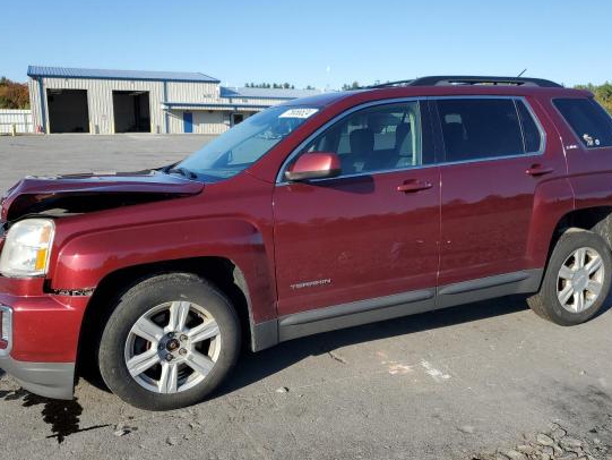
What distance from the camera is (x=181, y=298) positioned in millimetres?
3392

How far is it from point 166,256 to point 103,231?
0.37 m

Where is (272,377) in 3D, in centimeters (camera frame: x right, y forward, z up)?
(-23, 396, -102)

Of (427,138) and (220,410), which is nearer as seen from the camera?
(220,410)

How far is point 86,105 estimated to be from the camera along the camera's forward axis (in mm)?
64530

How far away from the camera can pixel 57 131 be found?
205 ft

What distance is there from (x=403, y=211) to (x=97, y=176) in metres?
2.08

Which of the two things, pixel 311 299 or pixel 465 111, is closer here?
pixel 311 299

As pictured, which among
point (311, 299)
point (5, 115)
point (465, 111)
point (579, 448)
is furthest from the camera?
point (5, 115)

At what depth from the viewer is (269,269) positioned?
3.58m

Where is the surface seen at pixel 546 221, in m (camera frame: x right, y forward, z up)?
(1.92, 4.56, 0.07)

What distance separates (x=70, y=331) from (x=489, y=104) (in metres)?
3.44

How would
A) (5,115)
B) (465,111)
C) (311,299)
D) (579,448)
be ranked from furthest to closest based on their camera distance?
(5,115), (465,111), (311,299), (579,448)

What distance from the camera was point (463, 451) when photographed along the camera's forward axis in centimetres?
301

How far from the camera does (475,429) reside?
10.6 feet

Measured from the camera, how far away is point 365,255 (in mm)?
3852

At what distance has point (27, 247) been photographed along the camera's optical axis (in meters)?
3.19

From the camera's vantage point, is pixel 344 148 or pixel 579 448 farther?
pixel 344 148

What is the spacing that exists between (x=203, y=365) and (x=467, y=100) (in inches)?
110

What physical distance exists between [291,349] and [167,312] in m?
1.28

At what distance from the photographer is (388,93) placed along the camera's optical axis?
4158 millimetres

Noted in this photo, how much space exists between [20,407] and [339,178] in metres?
2.46

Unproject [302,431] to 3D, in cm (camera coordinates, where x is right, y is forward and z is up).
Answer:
(-2, 325, -114)
